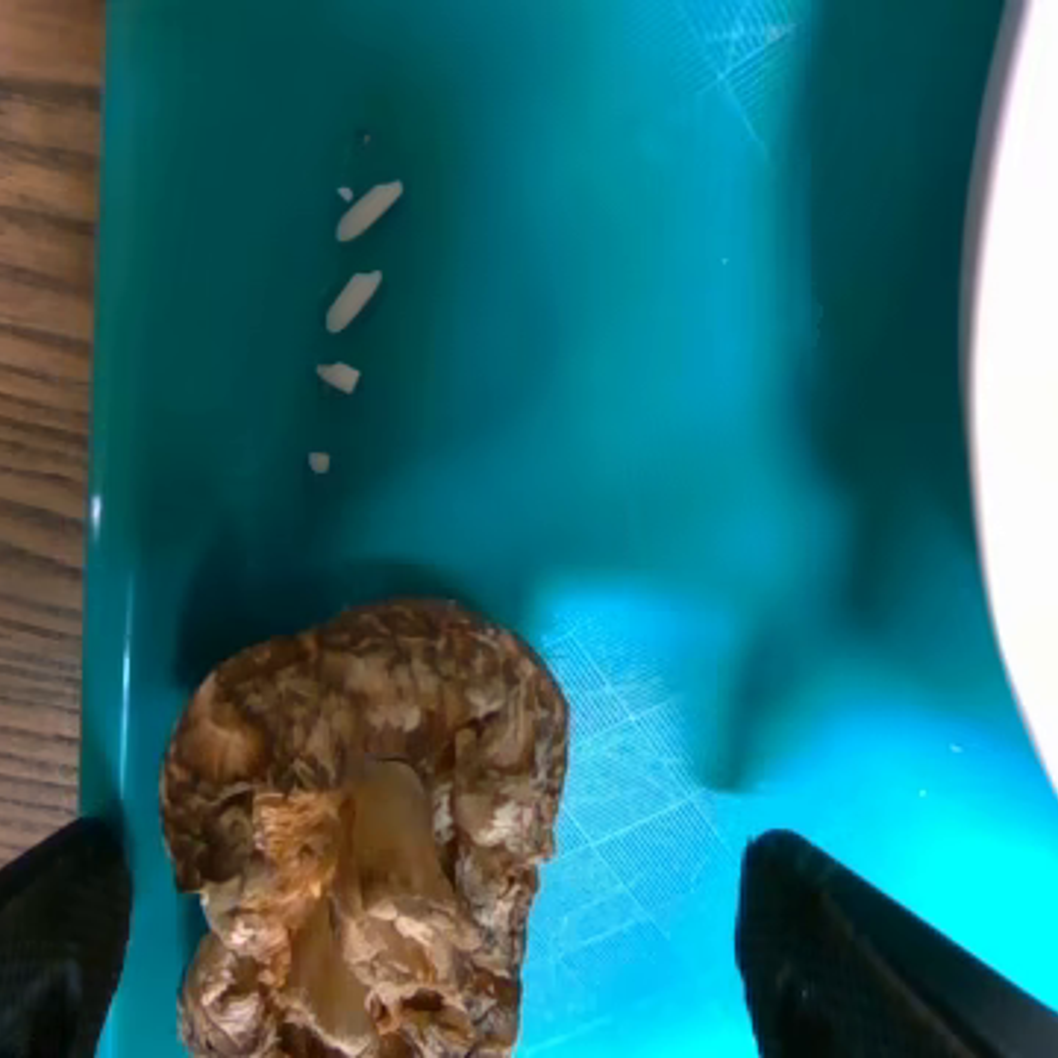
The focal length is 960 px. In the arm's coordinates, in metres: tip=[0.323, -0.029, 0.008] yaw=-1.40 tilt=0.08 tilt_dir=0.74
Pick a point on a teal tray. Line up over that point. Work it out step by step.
Teal tray: at (642, 442)
Going straight down, the gripper lands at: (428, 869)
Gap right in the picture ≈ 0.019 m
Gap up in the picture ≈ 0.040 m
Picture right, in the arm's axes = (cos(yaw), sin(yaw)) = (cos(-1.40), sin(-1.40)) = (0.170, -0.985)
Picture up, in the arm's axes = (-sin(yaw), cos(yaw)) = (0.985, 0.170)
Move = gap right × picture right + gap up × picture up = 0.019 × (0.170, -0.985) + 0.040 × (0.985, 0.170) = (0.043, -0.012) m
Target = tip + move = (0.323, -0.029) + (0.043, -0.012) = (0.366, -0.041) m
Length of the move = √(0.043² + (-0.012)²) = 0.045 m
Already lined up (within 0.02 m)? 0.045 ≥ 0.02, so no
